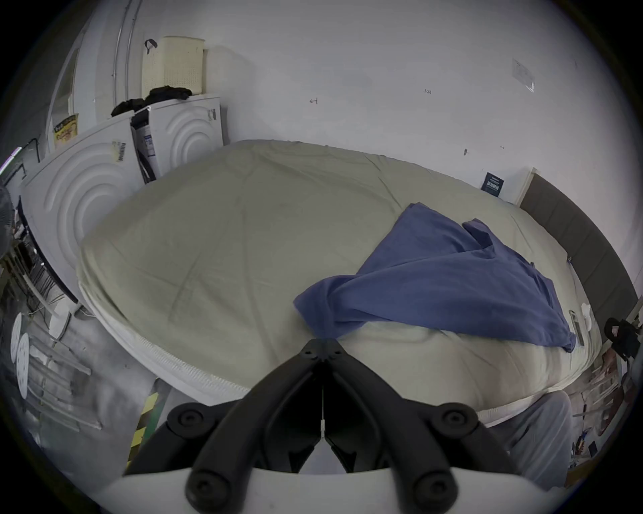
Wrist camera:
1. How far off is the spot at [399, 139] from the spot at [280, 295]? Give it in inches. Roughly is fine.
46
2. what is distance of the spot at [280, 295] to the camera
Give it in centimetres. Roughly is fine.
25
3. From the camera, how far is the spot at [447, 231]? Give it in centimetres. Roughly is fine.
38
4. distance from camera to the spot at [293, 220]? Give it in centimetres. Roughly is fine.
38
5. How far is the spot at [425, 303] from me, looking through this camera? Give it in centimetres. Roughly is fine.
24
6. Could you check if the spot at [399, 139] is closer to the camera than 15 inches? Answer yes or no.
no
